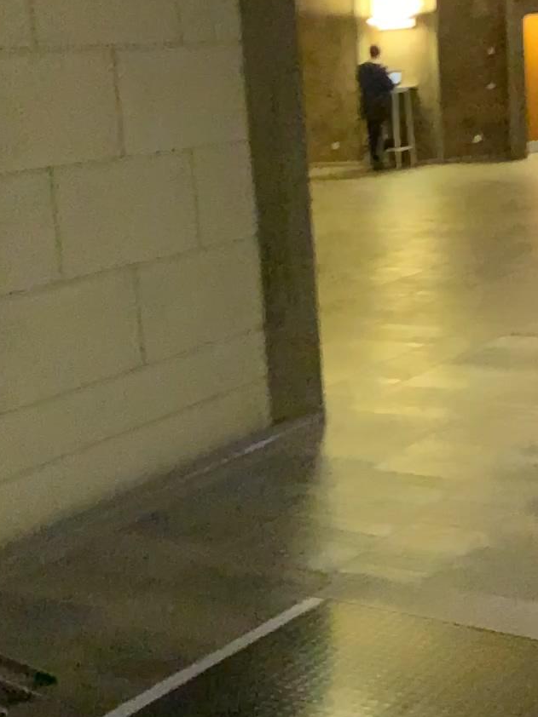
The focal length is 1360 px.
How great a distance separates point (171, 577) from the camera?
422 cm

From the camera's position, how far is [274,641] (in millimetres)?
3637

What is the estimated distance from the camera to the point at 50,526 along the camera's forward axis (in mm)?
4749

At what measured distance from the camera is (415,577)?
13.3ft

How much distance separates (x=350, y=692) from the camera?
3260 mm

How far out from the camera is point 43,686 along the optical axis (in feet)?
11.6
